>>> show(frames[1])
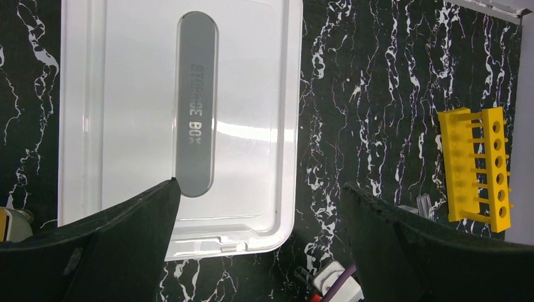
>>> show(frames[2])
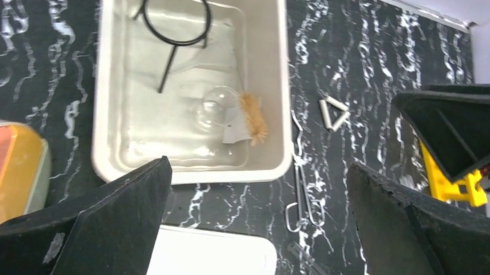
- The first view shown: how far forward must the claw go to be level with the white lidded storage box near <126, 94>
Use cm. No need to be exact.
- 10 cm
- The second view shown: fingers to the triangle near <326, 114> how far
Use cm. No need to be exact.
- 44 cm
